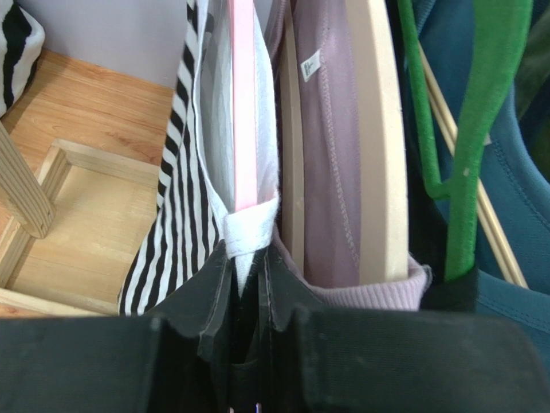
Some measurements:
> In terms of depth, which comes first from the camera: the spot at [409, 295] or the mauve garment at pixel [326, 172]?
the spot at [409, 295]
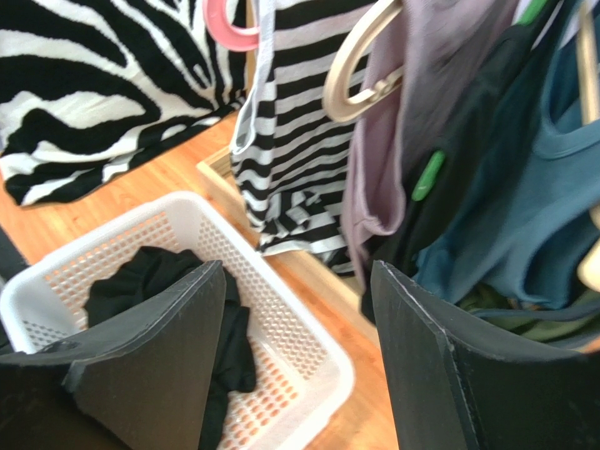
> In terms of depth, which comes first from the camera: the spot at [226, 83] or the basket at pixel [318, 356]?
the basket at pixel [318, 356]
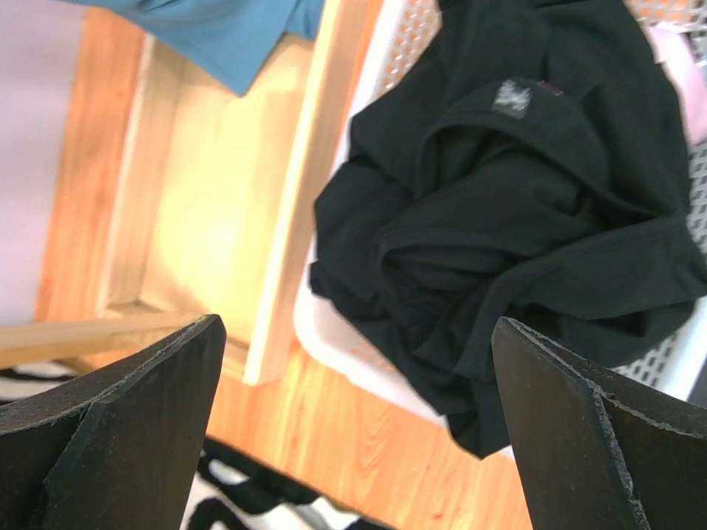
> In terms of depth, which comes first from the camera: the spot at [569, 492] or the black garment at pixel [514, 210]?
the spot at [569, 492]
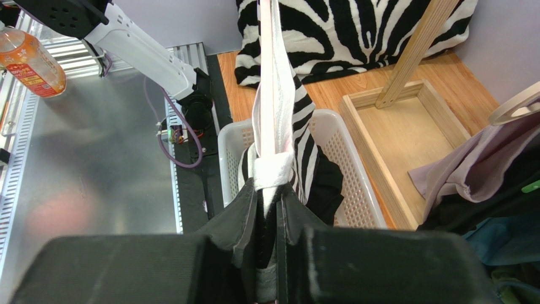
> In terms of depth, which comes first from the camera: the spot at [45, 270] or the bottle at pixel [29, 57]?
the spot at [45, 270]
